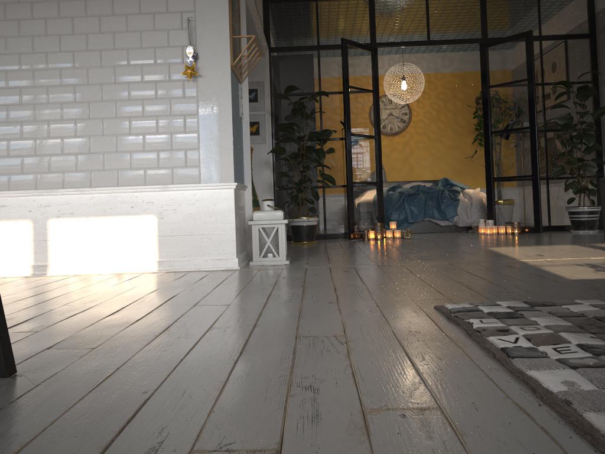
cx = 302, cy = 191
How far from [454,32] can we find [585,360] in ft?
18.9

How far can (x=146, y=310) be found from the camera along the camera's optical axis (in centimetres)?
223

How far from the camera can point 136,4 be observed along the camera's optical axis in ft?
11.9

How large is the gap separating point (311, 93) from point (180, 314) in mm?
4661

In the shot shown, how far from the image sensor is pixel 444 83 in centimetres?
904

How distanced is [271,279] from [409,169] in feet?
21.0

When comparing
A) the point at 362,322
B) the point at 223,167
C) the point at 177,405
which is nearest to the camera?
the point at 177,405

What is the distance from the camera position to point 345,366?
1361mm

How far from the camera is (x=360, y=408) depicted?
3.55ft

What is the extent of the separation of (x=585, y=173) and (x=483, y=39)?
1978mm

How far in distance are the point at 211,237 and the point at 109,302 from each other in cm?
120

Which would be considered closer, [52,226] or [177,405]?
[177,405]

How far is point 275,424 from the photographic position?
3.36 feet

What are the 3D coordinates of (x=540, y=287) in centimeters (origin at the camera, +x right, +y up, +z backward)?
(111, -45, -245)

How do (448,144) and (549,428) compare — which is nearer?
(549,428)

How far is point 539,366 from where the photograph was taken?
1.22m

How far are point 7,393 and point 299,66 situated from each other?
5.61 metres

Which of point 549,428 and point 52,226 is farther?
point 52,226

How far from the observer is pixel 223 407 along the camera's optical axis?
3.66 ft

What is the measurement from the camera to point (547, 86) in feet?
20.9

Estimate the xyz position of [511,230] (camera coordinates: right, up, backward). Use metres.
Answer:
(2.37, -0.44, -5.92)

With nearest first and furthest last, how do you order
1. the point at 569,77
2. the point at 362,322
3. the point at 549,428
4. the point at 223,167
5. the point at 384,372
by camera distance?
the point at 549,428 < the point at 384,372 < the point at 362,322 < the point at 223,167 < the point at 569,77

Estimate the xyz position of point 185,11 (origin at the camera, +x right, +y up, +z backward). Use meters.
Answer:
(-0.82, 1.25, -3.64)
